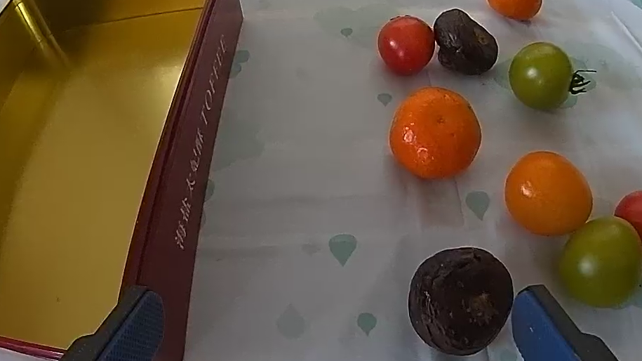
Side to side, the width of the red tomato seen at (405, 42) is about 0.030 m.
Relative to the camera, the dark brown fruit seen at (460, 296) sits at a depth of 0.139 m.
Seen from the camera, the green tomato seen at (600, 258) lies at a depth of 0.139 m.
